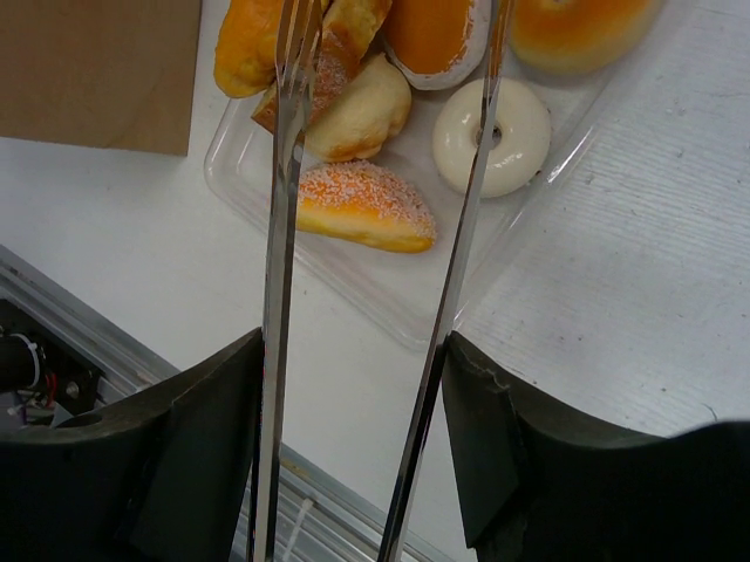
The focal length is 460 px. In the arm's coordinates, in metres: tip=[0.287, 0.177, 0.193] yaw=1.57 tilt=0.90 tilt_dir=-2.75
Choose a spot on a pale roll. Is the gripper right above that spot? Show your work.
Pale roll: at (359, 115)
Spot straight below the gripper: (482, 293)
Error right in the image ≈ -0.055 m
Error up in the image ≈ 0.105 m
Image right, in the arm's axes = (cos(yaw), sin(yaw)) = (cos(1.57), sin(1.57)) = (0.001, 1.000)
Image up, in the arm's axes = (-sin(yaw), cos(yaw)) = (-1.000, 0.001)
Move = error right × image right + error up × image up = -0.055 × (0.001, 1.000) + 0.105 × (-1.000, 0.001) = (-0.105, -0.055) m
Target = tip + move = (0.287, 0.177) + (-0.105, -0.055) = (0.182, 0.122) m
Distance to move = √((-0.105)² + (-0.055)²) = 0.119 m
Lined up (within 0.02 m)? 0.119 ≥ 0.02, so no
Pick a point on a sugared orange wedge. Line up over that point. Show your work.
Sugared orange wedge: at (363, 210)
Spot straight below the gripper: (482, 293)
Error right in the image ≈ -0.059 m
Error up in the image ≈ 0.053 m
Image right, in the arm's axes = (cos(yaw), sin(yaw)) = (cos(1.57), sin(1.57)) = (0.001, 1.000)
Image up, in the arm's axes = (-sin(yaw), cos(yaw)) = (-1.000, 0.001)
Move = error right × image right + error up × image up = -0.059 × (0.001, 1.000) + 0.053 × (-1.000, 0.001) = (-0.053, -0.059) m
Target = tip + move = (0.287, 0.177) + (-0.053, -0.059) = (0.234, 0.118) m
Distance to move = √((-0.053)² + (-0.059)²) = 0.079 m
Lined up before moving (within 0.02 m)? 0.079 ≥ 0.02, so no
